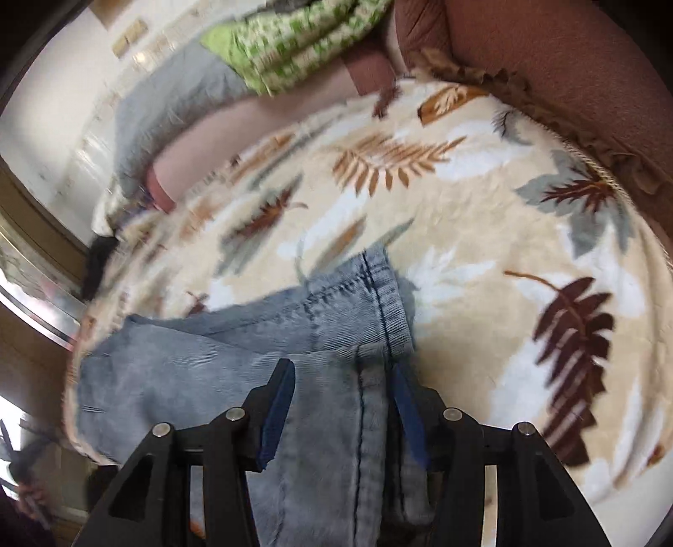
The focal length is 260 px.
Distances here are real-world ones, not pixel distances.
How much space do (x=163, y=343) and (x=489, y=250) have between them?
30.3cm

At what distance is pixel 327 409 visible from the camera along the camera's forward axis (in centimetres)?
13.9

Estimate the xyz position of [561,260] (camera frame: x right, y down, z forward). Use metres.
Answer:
(0.146, -0.025, 0.124)

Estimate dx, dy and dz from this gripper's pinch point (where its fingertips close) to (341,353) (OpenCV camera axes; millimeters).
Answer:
(-1, -3, 22)

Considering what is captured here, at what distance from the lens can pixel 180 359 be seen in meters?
0.20

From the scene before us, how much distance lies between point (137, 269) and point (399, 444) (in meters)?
0.69

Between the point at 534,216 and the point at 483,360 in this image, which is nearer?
the point at 483,360

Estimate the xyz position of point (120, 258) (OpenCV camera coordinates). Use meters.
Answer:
(-0.727, -0.128, 0.615)

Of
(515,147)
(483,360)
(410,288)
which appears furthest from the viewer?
(515,147)

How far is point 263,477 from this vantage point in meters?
0.13

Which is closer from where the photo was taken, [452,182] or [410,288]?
[410,288]

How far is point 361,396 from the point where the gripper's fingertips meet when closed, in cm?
2.2

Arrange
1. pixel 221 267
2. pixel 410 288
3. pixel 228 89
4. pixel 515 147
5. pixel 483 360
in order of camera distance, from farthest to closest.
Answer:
pixel 228 89 > pixel 221 267 > pixel 515 147 > pixel 410 288 > pixel 483 360

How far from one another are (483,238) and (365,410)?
0.458 feet

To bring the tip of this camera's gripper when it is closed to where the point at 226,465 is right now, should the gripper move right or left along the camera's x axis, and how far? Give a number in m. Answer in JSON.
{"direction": "left", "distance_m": 0.031}

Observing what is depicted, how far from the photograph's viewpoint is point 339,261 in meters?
0.21

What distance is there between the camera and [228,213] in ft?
1.23

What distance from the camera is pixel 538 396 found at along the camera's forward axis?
0.324ft

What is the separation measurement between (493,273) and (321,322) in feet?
0.39

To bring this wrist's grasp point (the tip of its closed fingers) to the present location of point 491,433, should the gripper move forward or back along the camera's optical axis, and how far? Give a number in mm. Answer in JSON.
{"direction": "back", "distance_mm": 65}

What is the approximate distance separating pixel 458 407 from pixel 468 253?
0.335 ft

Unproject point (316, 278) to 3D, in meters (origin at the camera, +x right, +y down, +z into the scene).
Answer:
(-0.019, -0.014, 0.194)

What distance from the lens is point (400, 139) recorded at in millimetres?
281

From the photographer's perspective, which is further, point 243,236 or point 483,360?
point 243,236

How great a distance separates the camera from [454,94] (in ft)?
0.94

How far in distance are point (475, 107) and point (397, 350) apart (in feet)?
1.15

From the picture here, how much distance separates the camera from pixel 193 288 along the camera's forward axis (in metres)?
0.31
